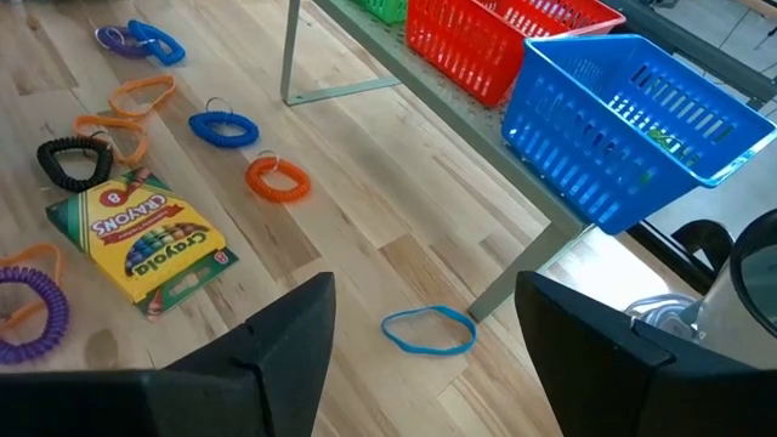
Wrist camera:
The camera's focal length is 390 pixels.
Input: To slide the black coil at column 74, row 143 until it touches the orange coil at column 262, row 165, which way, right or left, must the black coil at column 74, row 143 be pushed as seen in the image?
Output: right
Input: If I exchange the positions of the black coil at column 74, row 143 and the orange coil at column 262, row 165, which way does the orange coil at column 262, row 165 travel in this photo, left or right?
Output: left
